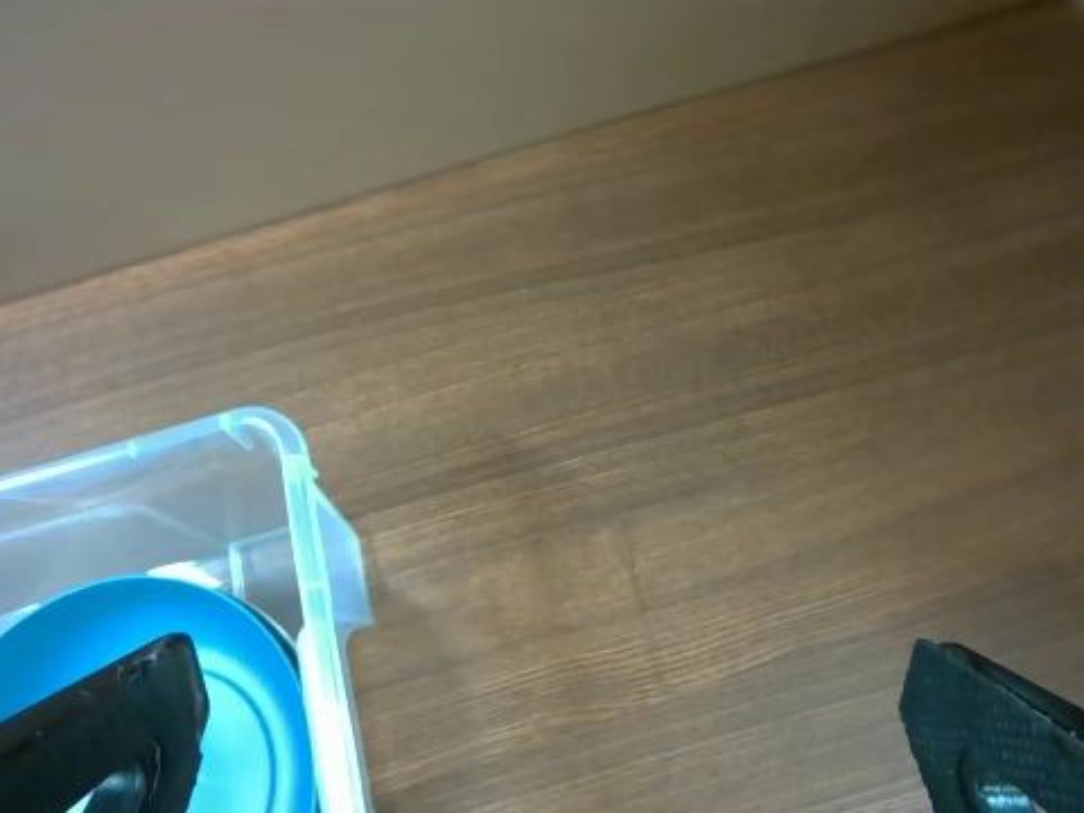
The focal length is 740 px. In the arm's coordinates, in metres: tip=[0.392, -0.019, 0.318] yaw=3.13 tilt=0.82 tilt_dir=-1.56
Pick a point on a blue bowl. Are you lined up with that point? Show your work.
Blue bowl: pixel (109, 617)
Where the gripper would land if lowered vertically: (584, 701)
Error right in the image ≈ -0.242 m
Error up in the image ≈ 0.035 m
Image right, in the arm's axes = (cos(yaw), sin(yaw)) = (cos(3.13), sin(3.13)) = (-1.000, 0.012)
Image up, in the arm's axes = (-sin(yaw), cos(yaw)) = (-0.012, -1.000)
Move = error right × image right + error up × image up = -0.242 × (-1.000, 0.012) + 0.035 × (-0.012, -1.000) = (0.242, -0.038) m
Goal = tip + move = (0.392, -0.019) + (0.242, -0.038) = (0.634, -0.057) m
Length of the move = √(0.242² + (-0.038)²) = 0.245 m
Lined up (within 0.02 m)? 0.245 ≥ 0.02, so no
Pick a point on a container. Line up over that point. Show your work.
Container: pixel (195, 504)
Where the gripper would land if lowered vertically: (584, 701)
Error right in the image ≈ -0.198 m
Error up in the image ≈ 0.090 m
Image right, in the arm's axes = (cos(yaw), sin(yaw)) = (cos(3.13), sin(3.13)) = (-1.000, 0.012)
Image up, in the arm's axes = (-sin(yaw), cos(yaw)) = (-0.012, -1.000)
Move = error right × image right + error up × image up = -0.198 × (-1.000, 0.012) + 0.090 × (-0.012, -1.000) = (0.197, -0.092) m
Goal = tip + move = (0.392, -0.019) + (0.197, -0.092) = (0.589, -0.111) m
Length of the move = √(0.197² + (-0.092)²) = 0.217 m
Lined up already (within 0.02 m)? 0.217 ≥ 0.02, so no
